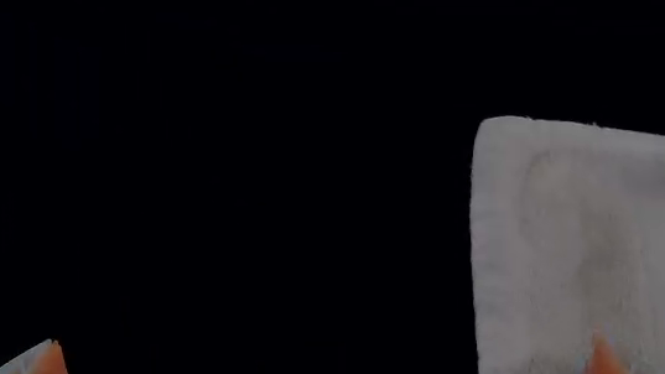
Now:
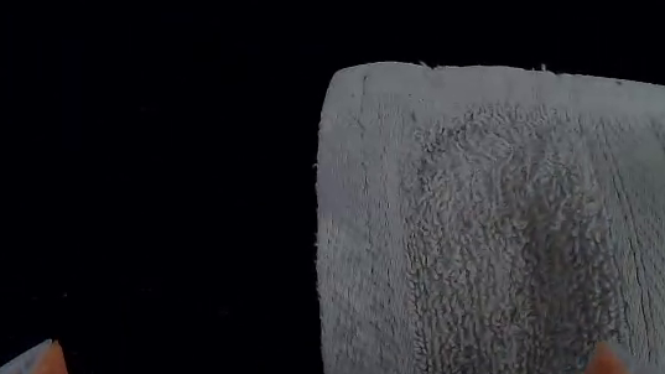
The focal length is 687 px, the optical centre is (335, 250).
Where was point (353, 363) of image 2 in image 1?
[487, 264]
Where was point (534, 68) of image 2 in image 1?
[588, 124]
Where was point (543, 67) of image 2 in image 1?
[594, 123]
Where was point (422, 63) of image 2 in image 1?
[528, 117]
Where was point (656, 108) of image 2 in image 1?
[659, 146]
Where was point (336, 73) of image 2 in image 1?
[482, 119]
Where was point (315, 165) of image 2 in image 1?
[470, 166]
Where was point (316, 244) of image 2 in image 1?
[470, 205]
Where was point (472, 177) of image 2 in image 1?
[552, 177]
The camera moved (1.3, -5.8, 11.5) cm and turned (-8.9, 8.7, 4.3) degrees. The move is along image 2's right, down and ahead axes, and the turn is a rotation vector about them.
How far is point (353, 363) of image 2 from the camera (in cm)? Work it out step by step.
Match in image 1: (487, 264)
Lens distortion: small
Without the rotation = (487, 264) rotated by (8.9, -8.7, -4.3) degrees = (378, 150)
Disparity in y = 150 - 363 = -213 px
Pixels from centre = 150 - 250 = -100 px
Depth = (focal length · move down - pixels from centre · move ahead) / disparity = (687 · (-5.8) - (-100) · 11.5) / (-213) = (-3984.6 - (-1150)) / (-213) = -2834.6 / (-213) = 13.3 cm
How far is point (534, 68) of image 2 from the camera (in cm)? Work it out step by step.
Match in image 1: (588, 124)
Lens distortion: too large to triangulate
Estimated depth ≈ 15.1 cm
